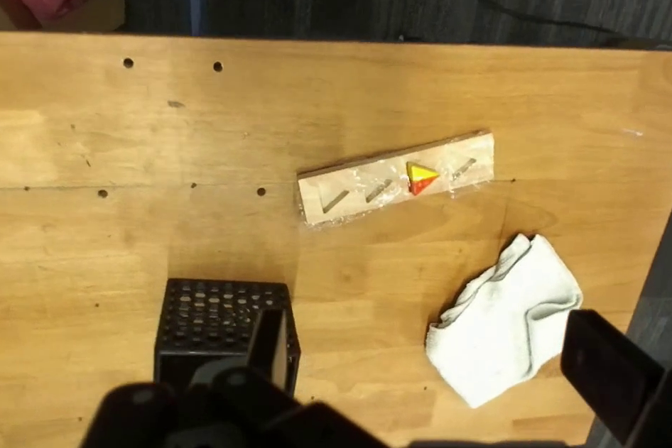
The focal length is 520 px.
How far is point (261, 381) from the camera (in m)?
0.114
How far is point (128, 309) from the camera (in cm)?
59.0
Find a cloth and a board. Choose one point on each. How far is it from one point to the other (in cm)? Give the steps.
Cloth: pixel (504, 341), depth ≈ 69.5 cm
Board: pixel (396, 175), depth ≈ 55.4 cm
Offset in the image plane ≈ 25.7 cm
Depth offset = 69.5 - 55.4 = 14.1 cm
Straight-line distance = √(offset in the image plane² + depth offset²) = √(25.7² + 14.1²) = 29.3 cm
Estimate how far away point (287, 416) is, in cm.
9.4
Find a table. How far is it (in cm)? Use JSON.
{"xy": [362, 272], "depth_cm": 62.4}
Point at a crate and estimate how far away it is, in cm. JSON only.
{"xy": [222, 317], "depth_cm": 52.3}
